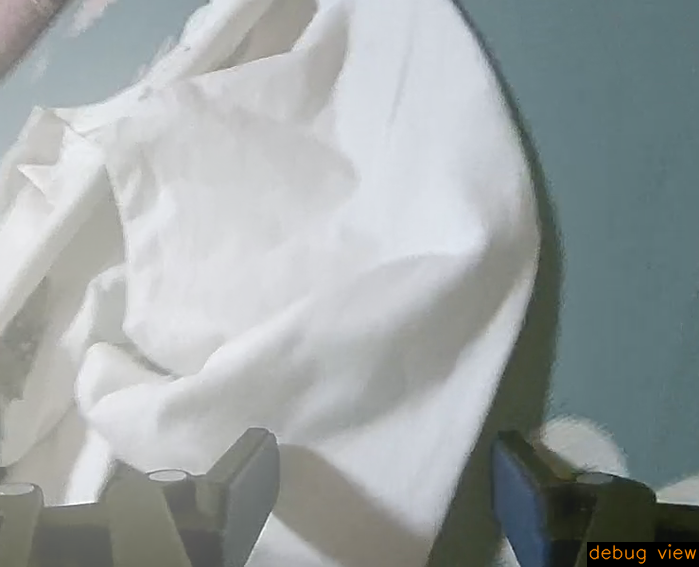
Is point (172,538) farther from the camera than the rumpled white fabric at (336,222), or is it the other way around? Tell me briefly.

The rumpled white fabric at (336,222), I'd say.

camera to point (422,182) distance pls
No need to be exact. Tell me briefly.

Roughly 0.18 m.

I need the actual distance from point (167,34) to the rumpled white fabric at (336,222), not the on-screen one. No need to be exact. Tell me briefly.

Looks like 0.36 m.

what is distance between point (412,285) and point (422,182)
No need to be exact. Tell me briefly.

Straight line: 0.04 m.

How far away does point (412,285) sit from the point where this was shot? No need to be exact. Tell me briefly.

Around 0.15 m.

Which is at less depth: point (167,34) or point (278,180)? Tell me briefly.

Point (278,180) sits closer.

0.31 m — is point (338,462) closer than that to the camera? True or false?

True

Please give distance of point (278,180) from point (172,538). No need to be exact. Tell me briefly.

The distance is about 0.14 m.

